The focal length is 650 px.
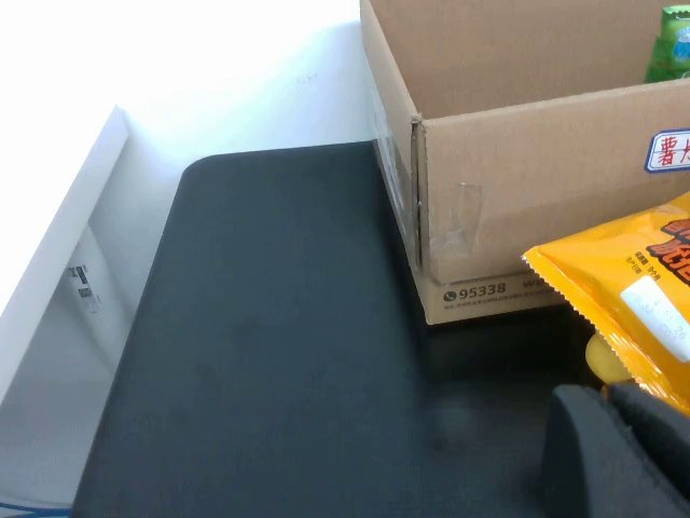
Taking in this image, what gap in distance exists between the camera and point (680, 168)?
332 mm

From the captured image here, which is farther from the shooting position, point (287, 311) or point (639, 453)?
point (287, 311)

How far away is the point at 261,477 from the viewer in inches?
13.12

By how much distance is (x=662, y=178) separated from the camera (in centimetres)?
33.5

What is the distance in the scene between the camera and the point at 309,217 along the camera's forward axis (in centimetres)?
50.9

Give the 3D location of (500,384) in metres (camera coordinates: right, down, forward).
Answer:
(0.089, 0.065, 0.362)

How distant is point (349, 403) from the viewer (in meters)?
0.365

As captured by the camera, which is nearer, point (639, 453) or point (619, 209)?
point (639, 453)

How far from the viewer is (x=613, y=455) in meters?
0.086

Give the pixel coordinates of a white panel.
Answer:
[65, 271]

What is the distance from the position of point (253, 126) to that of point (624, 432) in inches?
22.69

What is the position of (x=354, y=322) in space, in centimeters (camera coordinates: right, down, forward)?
(0.8, 3.5, 41.4)

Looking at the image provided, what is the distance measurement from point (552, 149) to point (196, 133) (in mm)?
411

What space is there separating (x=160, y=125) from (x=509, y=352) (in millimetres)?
414

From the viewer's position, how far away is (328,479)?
0.328 m

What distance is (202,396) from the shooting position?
0.379 meters

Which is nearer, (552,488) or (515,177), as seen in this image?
(552,488)

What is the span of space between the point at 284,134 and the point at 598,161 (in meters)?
0.374
